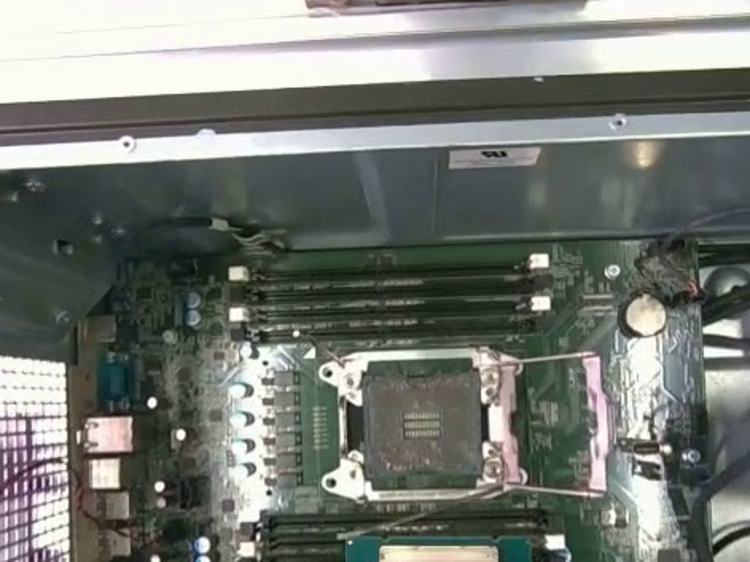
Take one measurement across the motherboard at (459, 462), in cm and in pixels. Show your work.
True size: about 28.7 cm
Edges: (129, 462), (703, 462)
Size in pixels = 703 - 129 = 574 px
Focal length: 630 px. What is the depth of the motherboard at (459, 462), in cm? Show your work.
Depth = focal length * true size / size in pixels = 630 * 28.7 / 574 = 31.5 cm
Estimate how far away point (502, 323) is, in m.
0.32
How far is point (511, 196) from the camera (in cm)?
25.5
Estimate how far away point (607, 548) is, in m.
0.32
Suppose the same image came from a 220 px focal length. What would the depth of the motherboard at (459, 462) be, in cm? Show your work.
Depth = focal length * true size / size in pixels = 220 * 28.7 / 574 = 11.0 cm
